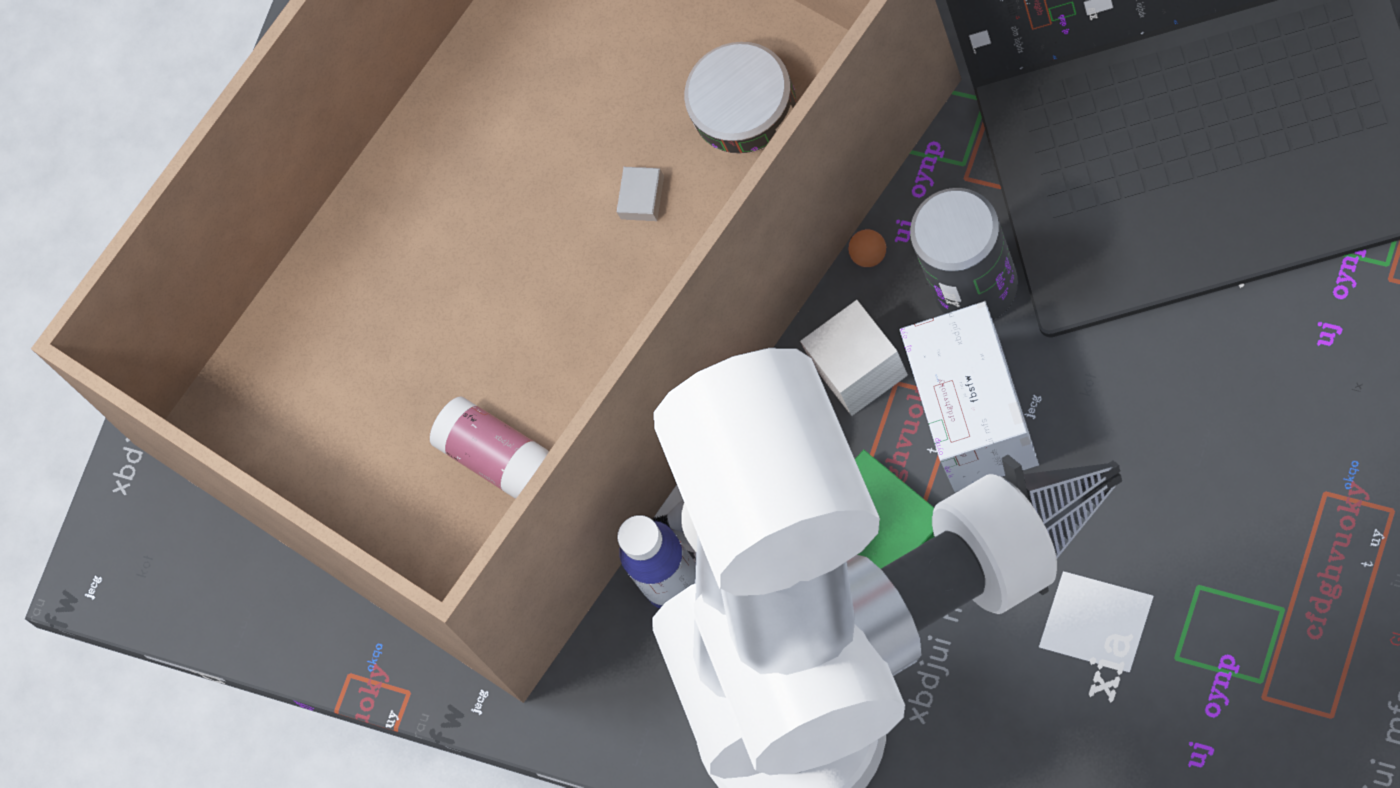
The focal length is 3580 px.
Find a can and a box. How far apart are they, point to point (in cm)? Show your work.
Can: at (964, 252), depth ≈ 263.9 cm
Box: at (968, 395), depth ≈ 264.8 cm
Difference across the image ≈ 10.6 cm
Depth difference = 264.8 − 263.9 = 0.9 cm
Distance = √(difference across the image² + depth difference²) = √(10.6² + 0.9²) = 10.6 cm
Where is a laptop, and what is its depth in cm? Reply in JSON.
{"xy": [1184, 142], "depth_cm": 275.1}
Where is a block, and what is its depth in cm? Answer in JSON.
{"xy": [640, 193], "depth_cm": 282.4}
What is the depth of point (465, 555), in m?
2.769
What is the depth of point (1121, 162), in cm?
275.6
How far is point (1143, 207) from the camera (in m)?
2.740
